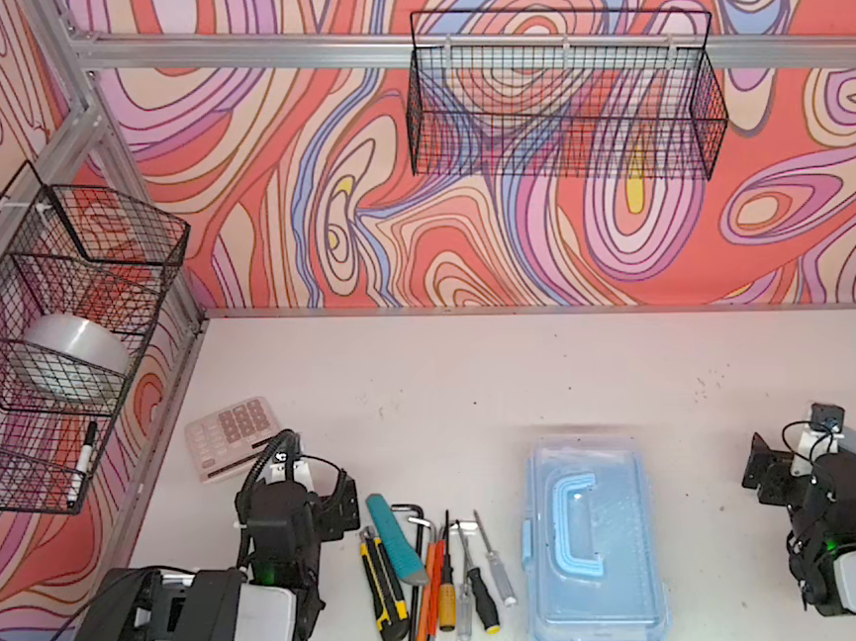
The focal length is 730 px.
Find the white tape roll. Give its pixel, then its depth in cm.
(80, 364), 71.3 cm
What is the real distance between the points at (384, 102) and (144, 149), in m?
0.35
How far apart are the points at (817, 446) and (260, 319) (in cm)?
91.9
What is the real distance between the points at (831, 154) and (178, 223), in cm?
90.3
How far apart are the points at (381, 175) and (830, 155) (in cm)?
66.7
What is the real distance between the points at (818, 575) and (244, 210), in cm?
94.1
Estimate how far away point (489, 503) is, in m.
0.99
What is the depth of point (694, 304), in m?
1.27
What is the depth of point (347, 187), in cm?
110.1
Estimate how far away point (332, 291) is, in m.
1.25
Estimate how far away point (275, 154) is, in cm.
105.9
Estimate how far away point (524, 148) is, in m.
1.07
